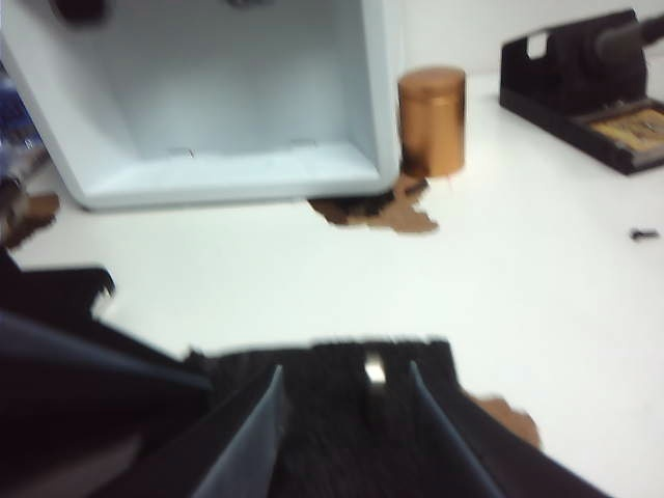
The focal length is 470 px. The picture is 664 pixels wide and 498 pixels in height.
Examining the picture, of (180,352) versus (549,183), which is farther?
(549,183)

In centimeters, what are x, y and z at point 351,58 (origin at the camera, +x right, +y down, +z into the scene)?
(0.8, -11.8, 29.4)

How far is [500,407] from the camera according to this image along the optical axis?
188 millimetres

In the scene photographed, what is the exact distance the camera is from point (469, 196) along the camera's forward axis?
31.3cm

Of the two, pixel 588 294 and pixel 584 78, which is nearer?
pixel 588 294

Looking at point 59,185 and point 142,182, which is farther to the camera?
point 59,185

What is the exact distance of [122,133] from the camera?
0.369 meters

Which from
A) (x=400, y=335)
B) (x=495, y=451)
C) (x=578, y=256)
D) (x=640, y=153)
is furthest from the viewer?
(x=640, y=153)

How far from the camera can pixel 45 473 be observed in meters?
0.103

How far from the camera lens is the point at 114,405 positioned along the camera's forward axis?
0.358ft

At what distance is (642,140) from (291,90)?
239mm

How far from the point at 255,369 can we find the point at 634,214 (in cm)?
23.6

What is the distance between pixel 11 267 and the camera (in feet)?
0.359

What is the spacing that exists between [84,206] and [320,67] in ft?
0.713

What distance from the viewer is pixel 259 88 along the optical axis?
1.099 ft

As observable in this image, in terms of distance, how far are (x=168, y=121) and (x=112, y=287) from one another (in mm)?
146

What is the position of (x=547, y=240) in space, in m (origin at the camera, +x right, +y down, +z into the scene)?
(0.118, -0.004, 0.267)

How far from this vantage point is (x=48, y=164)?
462mm

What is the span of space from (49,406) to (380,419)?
94 mm

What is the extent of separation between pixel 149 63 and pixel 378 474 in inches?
12.12

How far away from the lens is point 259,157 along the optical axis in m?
0.362

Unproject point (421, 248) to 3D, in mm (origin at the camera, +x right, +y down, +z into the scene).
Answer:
(49, 0, 275)

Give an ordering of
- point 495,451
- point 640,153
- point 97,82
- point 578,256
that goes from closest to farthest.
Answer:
1. point 495,451
2. point 578,256
3. point 640,153
4. point 97,82
